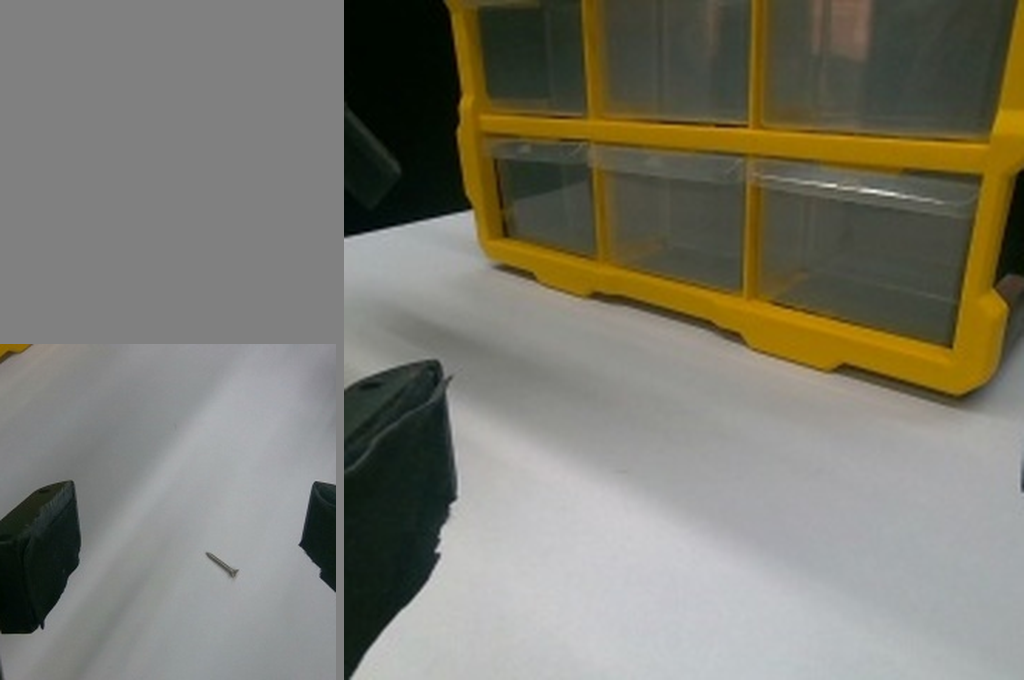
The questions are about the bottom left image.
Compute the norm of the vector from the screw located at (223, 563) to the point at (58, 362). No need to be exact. 200 mm
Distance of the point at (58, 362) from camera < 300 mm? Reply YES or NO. YES
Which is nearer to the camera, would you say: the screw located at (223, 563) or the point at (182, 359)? the screw located at (223, 563)
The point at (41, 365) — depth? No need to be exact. 236 mm
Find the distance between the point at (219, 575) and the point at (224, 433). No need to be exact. 118 mm
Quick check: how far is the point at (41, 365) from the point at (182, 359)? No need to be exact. 118 mm
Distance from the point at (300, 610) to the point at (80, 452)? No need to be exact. 191 mm
